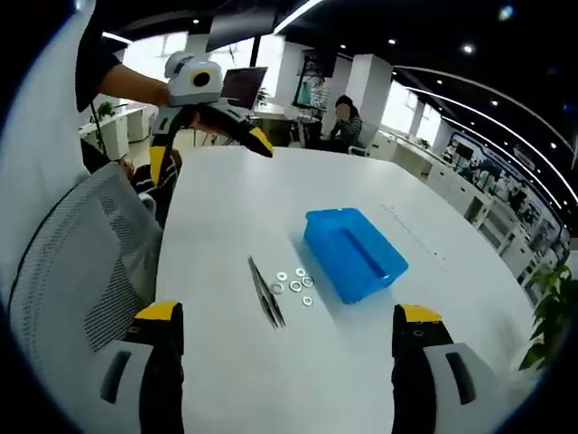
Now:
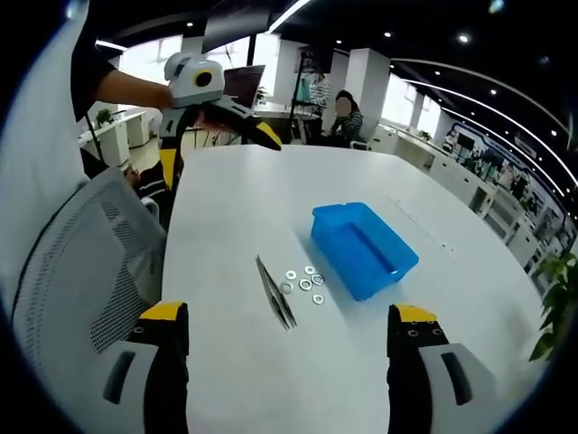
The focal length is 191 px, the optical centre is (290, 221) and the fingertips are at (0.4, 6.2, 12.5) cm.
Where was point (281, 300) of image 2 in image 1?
[271, 300]
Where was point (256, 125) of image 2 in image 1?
[250, 130]
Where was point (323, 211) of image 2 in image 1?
[317, 215]
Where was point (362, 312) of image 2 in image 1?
[351, 314]
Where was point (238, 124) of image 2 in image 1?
[232, 128]
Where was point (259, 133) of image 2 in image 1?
[252, 138]
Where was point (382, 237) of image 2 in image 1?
[374, 243]
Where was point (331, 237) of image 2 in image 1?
[324, 241]
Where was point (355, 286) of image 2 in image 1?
[344, 289]
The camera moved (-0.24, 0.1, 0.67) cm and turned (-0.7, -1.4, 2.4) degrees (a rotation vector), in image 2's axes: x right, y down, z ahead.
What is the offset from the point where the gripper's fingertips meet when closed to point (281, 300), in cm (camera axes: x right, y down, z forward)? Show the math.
In image 1: (271, 300)
Lens distortion: small
With the camera's turn undone = (271, 300) rotated by (0.7, 1.4, -2.4) degrees = (279, 298)
Shift in x = 279 - 281 = -2 px, too small to triangulate
Depth by eye ≈ 23.3 cm
Right of the camera ≈ -1.2 cm
Down from the camera ≈ 10.3 cm
From the fingertips = (right, down, depth) - fingertips = (-1.2, 10.3, 23.3) - (0.4, 6.2, 12.5) = (-1.6, 4.1, 10.8) cm
Between the fingers? no
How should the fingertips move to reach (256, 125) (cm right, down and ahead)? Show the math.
In image 1: (250, 130)
Lens distortion: small
With the camera's turn undone = (250, 130) rotated by (0.7, 1.4, -2.4) degrees = (251, 129)
Shift in x = 251 - 256 = -5 px, too small to triangulate
Depth by eye ≈ 24.0 cm
Right of the camera ≈ -4.7 cm
Down from the camera ≈ -13.4 cm
From the fingertips = (right, down, depth) - fingertips = (-4.7, -13.4, 24.0) - (0.4, 6.2, 12.5) = (-5.1, -19.6, 11.5) cm
Between the fingers? no
